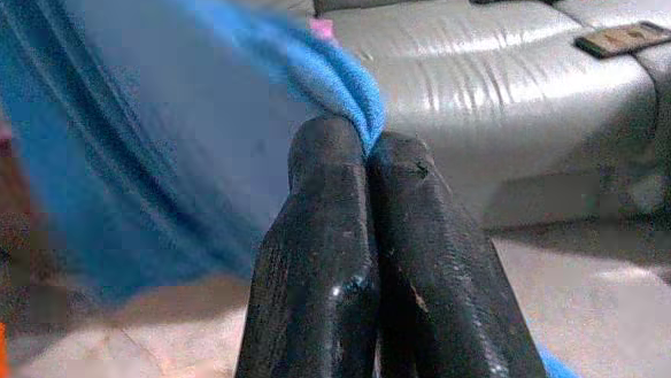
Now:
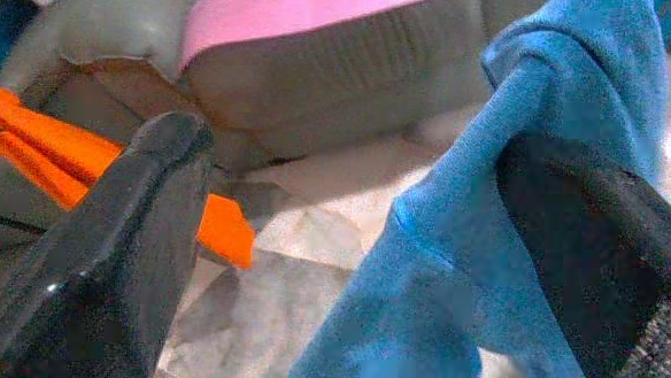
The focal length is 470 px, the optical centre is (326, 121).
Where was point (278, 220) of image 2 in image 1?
[70, 341]
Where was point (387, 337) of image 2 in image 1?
out of view
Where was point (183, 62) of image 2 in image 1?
[3, 138]
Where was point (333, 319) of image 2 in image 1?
out of view
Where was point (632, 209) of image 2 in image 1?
on the gripper
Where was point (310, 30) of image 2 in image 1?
hidden
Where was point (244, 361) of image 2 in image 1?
out of view
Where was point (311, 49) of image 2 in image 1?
hidden
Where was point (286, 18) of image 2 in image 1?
hidden
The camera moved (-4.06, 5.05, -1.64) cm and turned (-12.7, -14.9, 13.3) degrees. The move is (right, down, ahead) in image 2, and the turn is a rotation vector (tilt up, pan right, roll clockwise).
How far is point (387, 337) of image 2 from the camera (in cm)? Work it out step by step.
Match in image 1: out of view, so can't triangulate
Depth ≈ 11.5 cm
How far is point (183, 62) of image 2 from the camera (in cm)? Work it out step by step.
Match in image 1: (3, 138)
Lens distortion: small
Corrected for the turn = (3, 138) rotated by (12.7, 14.9, -13.3) degrees = (157, 90)
Shift in y = 90 - 62 = 28 px
Pixels from centre = 90 - 121 = -31 px
Depth = (focal length * move down - pixels from centre * move ahead) / shift = (470 * 5.05 - (-31) * (-1.64)) / 28 = (2373.5 - 50.84) / 28 = 2322.66 / 28 = 83.0 cm
